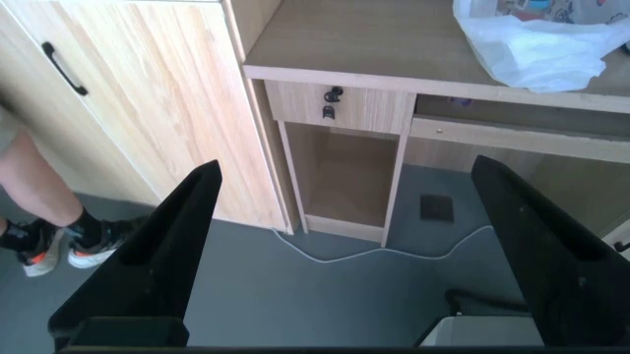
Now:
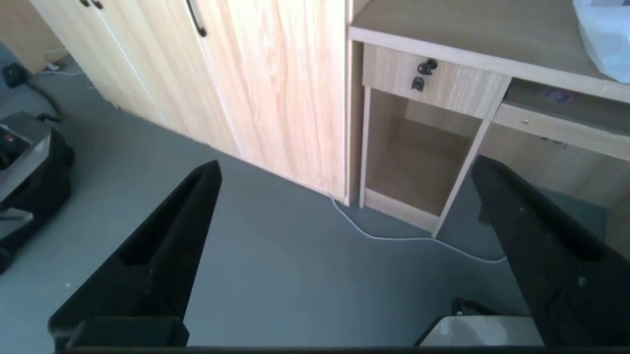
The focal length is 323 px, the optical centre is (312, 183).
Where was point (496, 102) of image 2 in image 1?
[408, 118]
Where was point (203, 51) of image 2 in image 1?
[89, 110]
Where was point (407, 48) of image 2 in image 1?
[308, 80]
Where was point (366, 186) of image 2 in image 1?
[305, 212]
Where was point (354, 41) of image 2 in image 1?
[253, 79]
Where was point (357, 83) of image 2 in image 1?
[268, 118]
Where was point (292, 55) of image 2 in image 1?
[191, 101]
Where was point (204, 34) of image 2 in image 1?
[84, 93]
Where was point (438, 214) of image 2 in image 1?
[382, 225]
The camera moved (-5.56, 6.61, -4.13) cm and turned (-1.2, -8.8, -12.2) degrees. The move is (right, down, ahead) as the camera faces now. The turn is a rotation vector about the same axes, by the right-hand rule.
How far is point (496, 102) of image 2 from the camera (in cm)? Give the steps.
Same point in image 1: (408, 118)
Lens distortion: small
With the camera's turn undone = (408, 118) rotated by (1.2, 8.8, 12.2) degrees = (479, 135)
Shift in y = 135 - 102 = 33 px
Pixels from centre = 135 - 183 = -48 px
Depth = (focal length · move down - pixels from centre · move ahead) / shift = (323 · 6.61 - (-48) · (-4.13)) / 33 = (2135.03 - 198.24) / 33 = 1936.79 / 33 = 58.7 cm
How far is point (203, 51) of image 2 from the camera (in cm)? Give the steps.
Same point in image 1: (89, 110)
Lens distortion: small
With the camera's turn undone = (89, 110) rotated by (1.2, 8.8, 12.2) degrees = (173, 72)
Shift in x = 173 - 203 = -30 px
Pixels from centre = 173 - 312 = -139 px
Depth = (focal length · move right - pixels from centre · move ahead) / shift = (323 · (-5.56) - (-139) · (-4.13)) / (-30) = (-1795.88 - 574.07) / (-30) = -2369.95 / (-30) = 79.0 cm
